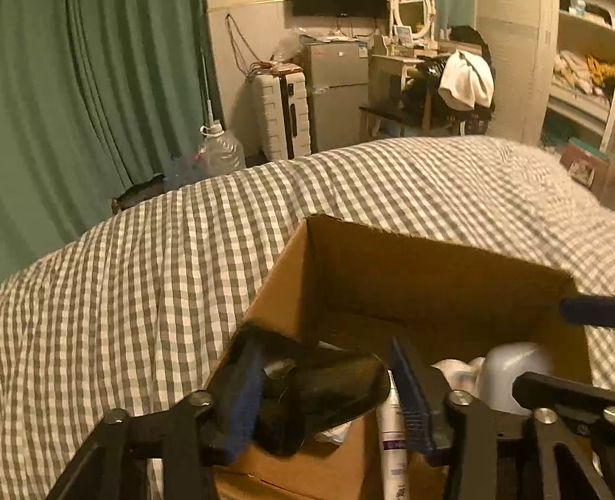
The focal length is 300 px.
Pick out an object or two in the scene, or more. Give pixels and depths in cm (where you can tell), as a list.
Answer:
- suitcase (281,115): 167.0 cm
- wardrobe (580,51)
- open cardboard box (428,266): 20.9 cm
- small fridge (334,91): 172.0 cm
- grey-and-white checked bedcover (119,297): 32.0 cm
- white tube (394,448): 17.3 cm

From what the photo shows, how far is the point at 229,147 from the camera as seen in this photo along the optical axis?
1.51m

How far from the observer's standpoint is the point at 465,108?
1.10 meters

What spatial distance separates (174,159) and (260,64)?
91.5 cm

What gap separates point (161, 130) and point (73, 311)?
195.5 centimetres

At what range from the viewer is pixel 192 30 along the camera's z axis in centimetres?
152.7

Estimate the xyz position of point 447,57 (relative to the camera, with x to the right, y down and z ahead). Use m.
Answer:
(0.626, -0.908, 1.088)

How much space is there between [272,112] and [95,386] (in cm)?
169.2

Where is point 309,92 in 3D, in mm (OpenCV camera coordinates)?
(0, -974, 1692)

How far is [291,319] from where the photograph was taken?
0.22 meters

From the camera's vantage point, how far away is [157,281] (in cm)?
32.9

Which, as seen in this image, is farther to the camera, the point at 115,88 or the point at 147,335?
the point at 115,88

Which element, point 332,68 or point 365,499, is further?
point 332,68

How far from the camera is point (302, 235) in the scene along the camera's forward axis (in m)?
0.21

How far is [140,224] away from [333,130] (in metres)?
1.70

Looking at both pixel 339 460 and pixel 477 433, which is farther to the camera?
pixel 339 460

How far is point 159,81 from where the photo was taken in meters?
1.63

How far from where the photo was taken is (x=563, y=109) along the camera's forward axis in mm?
1561
